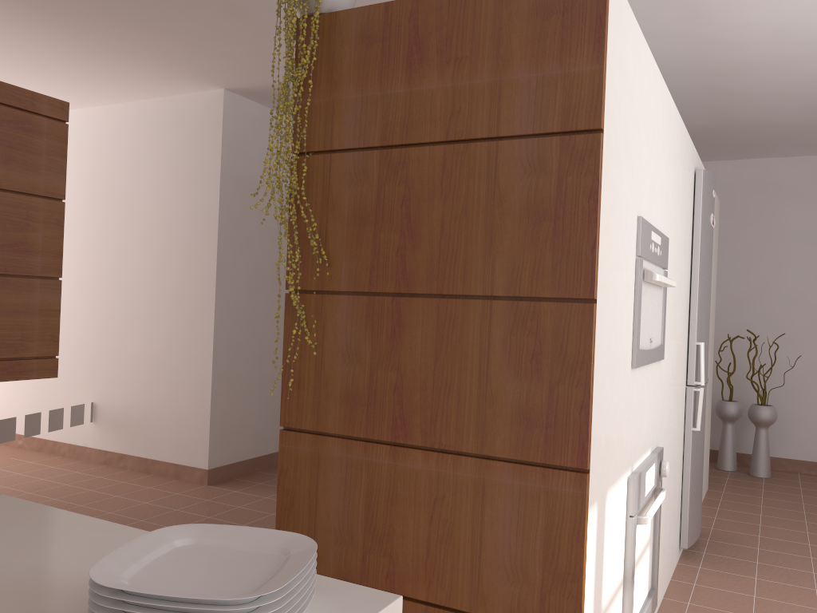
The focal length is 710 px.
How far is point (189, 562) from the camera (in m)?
0.81
